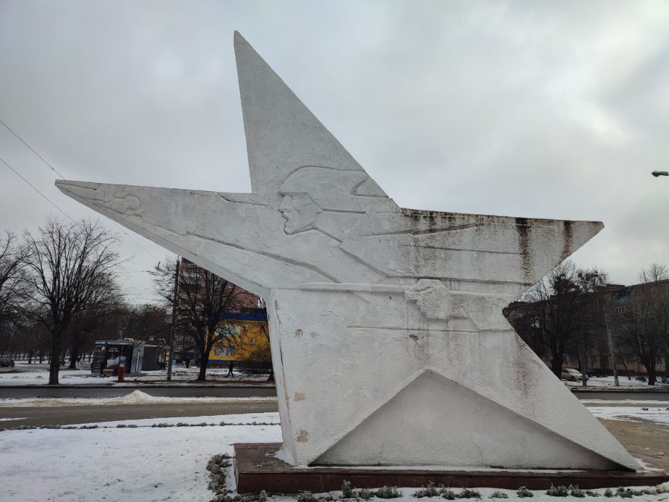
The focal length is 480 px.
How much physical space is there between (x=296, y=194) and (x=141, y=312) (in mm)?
56882

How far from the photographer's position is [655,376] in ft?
122

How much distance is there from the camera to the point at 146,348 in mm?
34469

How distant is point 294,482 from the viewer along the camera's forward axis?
196 inches

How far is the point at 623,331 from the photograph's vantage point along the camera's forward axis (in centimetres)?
3588

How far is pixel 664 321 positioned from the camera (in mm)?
31703

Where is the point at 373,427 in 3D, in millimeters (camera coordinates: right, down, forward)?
(455, 2061, 5582)

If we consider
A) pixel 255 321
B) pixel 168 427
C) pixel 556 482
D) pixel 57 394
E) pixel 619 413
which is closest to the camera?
pixel 556 482

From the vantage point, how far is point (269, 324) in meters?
6.27

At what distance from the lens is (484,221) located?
6434mm

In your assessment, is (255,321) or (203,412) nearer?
(203,412)

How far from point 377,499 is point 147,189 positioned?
173 inches

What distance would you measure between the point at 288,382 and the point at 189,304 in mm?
22016

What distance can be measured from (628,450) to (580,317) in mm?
25826

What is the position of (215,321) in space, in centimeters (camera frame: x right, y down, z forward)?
(-653, 388, 2612)

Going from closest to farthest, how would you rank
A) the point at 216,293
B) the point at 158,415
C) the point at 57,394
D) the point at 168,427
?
1. the point at 168,427
2. the point at 158,415
3. the point at 57,394
4. the point at 216,293

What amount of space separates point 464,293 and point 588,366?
5304cm

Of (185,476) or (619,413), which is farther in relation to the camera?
(619,413)

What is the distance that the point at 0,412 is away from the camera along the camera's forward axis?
12156mm

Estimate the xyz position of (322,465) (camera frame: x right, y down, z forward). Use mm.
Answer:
(-135, 2399, 5332)

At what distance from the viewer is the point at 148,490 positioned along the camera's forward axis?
199 inches

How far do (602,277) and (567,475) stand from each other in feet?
117

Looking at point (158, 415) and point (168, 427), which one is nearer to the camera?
point (168, 427)
